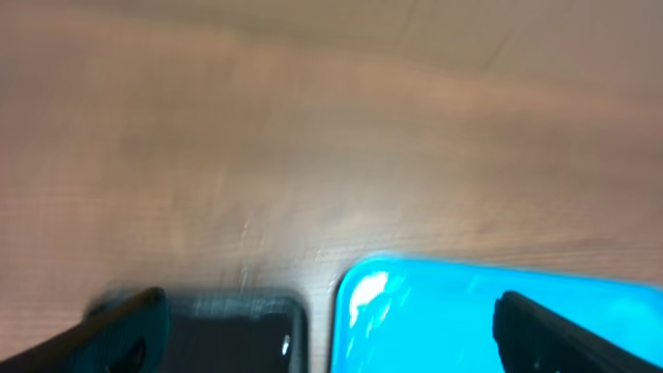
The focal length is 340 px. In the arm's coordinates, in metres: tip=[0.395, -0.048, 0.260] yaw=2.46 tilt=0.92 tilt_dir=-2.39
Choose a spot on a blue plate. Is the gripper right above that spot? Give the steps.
Blue plate: pixel (412, 317)
Going straight down, the gripper lands at: (284, 336)
Gap right in the picture: about 0.134 m
Gap up in the picture: about 0.020 m
Picture right, in the arm's axes = (cos(yaw), sin(yaw)) = (cos(2.46), sin(2.46)) = (-0.777, 0.630)
Picture up, in the arm's axes = (-sin(yaw), cos(yaw)) = (-0.630, -0.777)
Move = gap right * picture right + gap up * picture up = 0.134 * (-0.777, 0.630) + 0.020 * (-0.630, -0.777) = (-0.117, 0.069) m
Goal = tip + move = (0.395, -0.048) + (-0.117, 0.069) = (0.278, 0.021) m
Length of the move = sqrt((-0.117)^2 + 0.069^2) = 0.136 m
Lined up (within 0.02 m)? 0.136 >= 0.02, so no
